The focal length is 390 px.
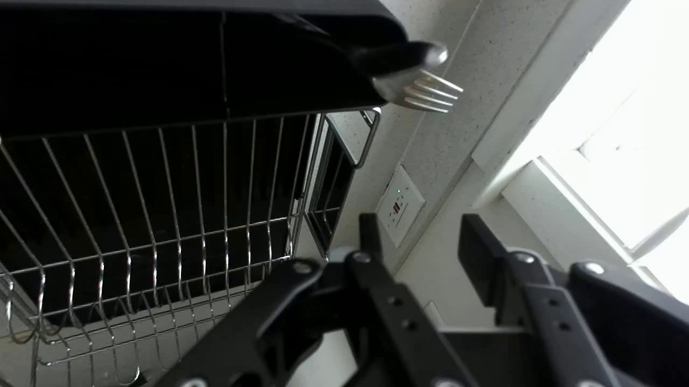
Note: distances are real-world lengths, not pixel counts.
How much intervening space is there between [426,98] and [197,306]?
463 millimetres

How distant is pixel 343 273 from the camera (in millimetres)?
125

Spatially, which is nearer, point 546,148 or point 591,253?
point 591,253

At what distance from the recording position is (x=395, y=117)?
55.6 centimetres

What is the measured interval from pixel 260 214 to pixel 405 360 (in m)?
0.397

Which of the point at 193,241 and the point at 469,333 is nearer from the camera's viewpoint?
the point at 469,333

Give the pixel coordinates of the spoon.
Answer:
(406,56)

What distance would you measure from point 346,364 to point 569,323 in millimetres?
639

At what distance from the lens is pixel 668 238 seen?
0.320 meters

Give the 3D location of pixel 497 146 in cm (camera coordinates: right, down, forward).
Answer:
(17.7, -5.7, 46.6)

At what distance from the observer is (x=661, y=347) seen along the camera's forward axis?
3.85 inches

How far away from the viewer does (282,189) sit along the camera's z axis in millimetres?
440

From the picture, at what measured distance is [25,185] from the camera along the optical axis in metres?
0.304

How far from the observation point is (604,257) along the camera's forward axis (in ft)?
1.223

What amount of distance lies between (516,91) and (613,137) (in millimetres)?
118

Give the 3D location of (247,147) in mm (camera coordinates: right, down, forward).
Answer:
(-94, -45, 370)

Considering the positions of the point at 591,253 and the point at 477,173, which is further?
the point at 477,173

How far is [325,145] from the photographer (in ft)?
1.325
